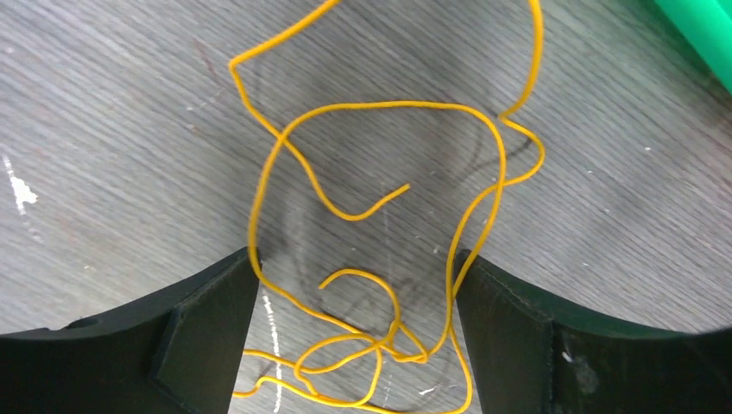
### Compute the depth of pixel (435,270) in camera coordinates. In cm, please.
15.4 centimetres

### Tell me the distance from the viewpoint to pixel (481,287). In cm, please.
11.7 centimetres

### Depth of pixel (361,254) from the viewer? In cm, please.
15.3 centimetres

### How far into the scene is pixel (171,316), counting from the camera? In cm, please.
8.2 centimetres

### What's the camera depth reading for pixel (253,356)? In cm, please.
17.0 centimetres

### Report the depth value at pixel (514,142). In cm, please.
13.7 centimetres

